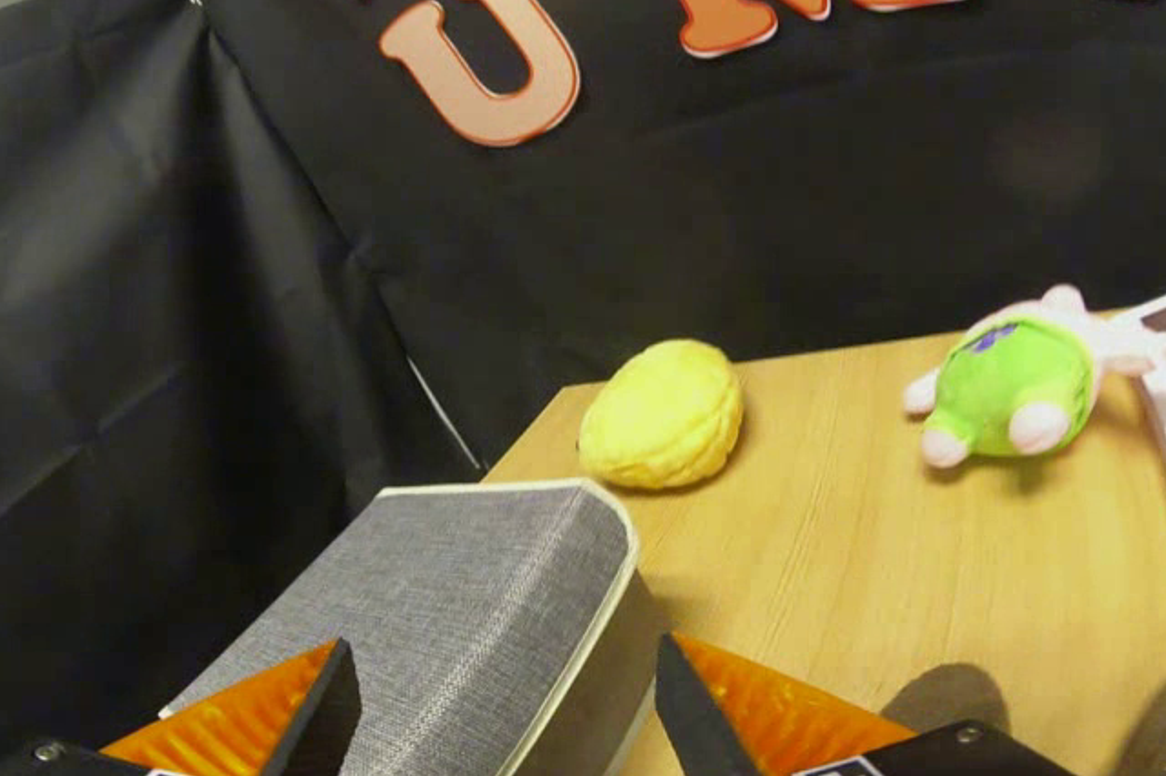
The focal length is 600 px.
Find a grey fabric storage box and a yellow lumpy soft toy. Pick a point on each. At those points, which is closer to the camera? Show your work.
Grey fabric storage box: pixel (452, 651), depth ≈ 26.3 cm
Yellow lumpy soft toy: pixel (664, 414), depth ≈ 51.9 cm
Depths: 26.3 < 51.9
Closer: grey fabric storage box
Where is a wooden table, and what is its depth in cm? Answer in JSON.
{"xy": [962, 578], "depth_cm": 29.7}
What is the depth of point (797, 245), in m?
0.64
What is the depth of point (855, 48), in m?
0.44
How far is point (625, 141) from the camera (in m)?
0.69
